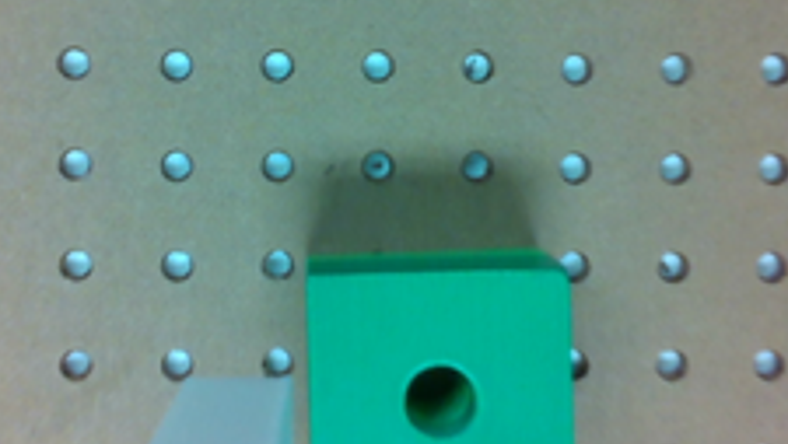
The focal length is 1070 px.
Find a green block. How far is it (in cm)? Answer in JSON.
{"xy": [439, 351], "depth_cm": 24.3}
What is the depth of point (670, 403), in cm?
27.9
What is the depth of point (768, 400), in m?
0.280
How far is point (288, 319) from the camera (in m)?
0.273
